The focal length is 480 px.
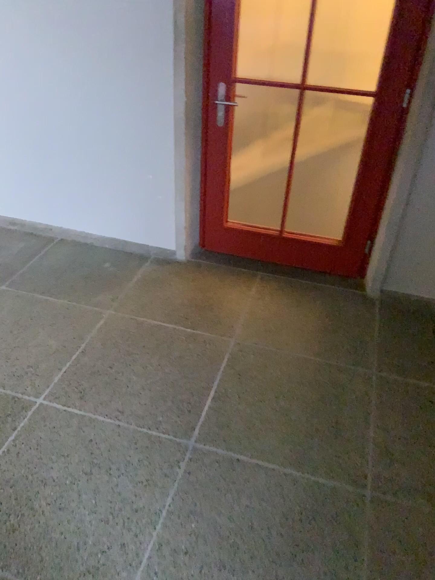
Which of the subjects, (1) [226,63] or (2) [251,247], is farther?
(2) [251,247]

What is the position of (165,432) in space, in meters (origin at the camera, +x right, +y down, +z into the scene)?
(-0.22, 0.64, 2.06)

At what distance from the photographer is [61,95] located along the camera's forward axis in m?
2.79

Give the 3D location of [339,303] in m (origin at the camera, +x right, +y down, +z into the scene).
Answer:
(0.73, 0.12, 2.84)

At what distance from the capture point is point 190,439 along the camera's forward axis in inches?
79.9

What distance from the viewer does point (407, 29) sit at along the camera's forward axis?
229 centimetres

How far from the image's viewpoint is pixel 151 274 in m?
3.03

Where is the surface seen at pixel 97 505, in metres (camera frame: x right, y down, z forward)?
(-0.44, 0.82, 1.78)

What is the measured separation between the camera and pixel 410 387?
2.32 meters

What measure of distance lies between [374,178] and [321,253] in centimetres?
57

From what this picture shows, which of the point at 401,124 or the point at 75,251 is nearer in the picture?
the point at 401,124

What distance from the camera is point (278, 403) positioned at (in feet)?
7.25

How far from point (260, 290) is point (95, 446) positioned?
1.38 m

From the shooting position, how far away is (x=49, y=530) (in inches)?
66.7

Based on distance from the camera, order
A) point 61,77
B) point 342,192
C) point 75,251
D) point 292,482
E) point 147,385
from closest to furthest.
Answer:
point 292,482
point 147,385
point 61,77
point 342,192
point 75,251

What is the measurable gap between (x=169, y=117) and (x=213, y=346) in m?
1.28

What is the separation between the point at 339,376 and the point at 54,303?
1618 mm

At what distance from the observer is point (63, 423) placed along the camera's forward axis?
2066 mm

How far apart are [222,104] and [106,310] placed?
1331 millimetres

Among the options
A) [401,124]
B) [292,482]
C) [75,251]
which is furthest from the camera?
[75,251]

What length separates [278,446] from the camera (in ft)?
6.62

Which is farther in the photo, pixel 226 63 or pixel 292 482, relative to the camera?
pixel 226 63

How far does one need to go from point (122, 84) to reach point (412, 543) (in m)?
2.54
